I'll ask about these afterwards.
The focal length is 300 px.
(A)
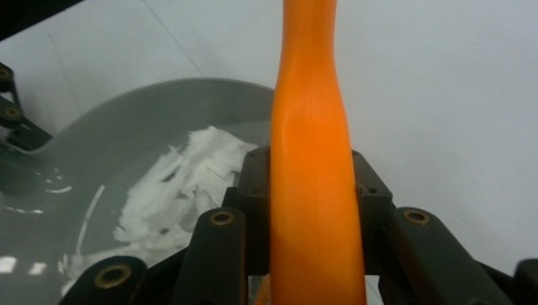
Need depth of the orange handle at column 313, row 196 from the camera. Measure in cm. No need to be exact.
around 8 cm
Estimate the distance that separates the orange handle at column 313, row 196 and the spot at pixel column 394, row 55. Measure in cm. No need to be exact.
around 15 cm
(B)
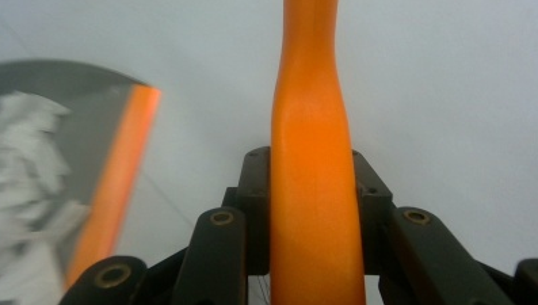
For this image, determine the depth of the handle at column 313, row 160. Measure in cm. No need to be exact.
around 8 cm
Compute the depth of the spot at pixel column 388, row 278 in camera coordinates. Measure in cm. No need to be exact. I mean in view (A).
around 7 cm
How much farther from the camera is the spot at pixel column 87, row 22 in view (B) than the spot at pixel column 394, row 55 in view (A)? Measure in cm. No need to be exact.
5 cm
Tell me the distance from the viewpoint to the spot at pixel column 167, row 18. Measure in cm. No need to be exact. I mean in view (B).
around 23 cm
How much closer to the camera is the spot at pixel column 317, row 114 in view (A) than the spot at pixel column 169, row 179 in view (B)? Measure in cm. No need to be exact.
9 cm
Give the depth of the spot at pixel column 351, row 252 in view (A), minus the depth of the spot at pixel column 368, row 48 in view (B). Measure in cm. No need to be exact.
-13 cm
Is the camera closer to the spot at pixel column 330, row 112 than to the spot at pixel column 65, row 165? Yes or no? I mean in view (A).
yes
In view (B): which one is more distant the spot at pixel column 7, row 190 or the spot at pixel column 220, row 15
the spot at pixel column 220, row 15
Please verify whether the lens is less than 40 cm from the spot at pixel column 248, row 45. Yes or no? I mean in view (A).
yes
